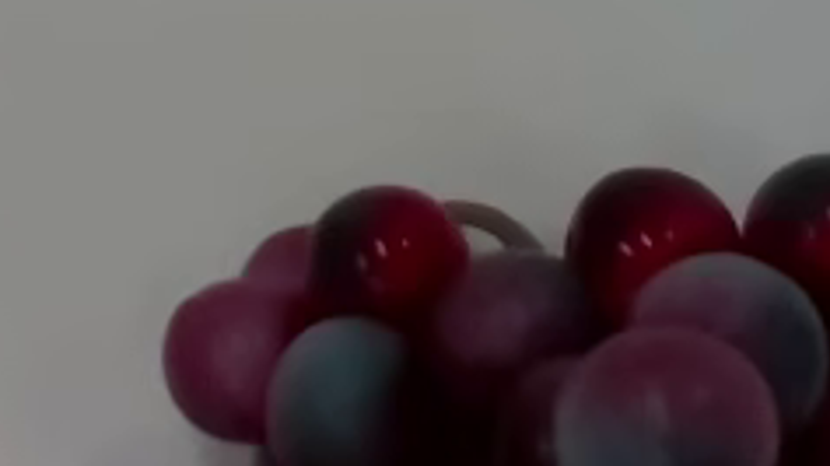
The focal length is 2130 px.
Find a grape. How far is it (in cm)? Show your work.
Pixel: (663, 422)
Edge pixels: (558, 436), (775, 436)
Apparent size = 775 - 558 = 217 px
True size ≈ 1.9 cm
Distance = focal length × true size / apparent size = 2130 × 1.9 / 217 = 18.6 cm
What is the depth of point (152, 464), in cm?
26.8
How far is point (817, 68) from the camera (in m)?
0.276
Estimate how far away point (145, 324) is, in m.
0.277
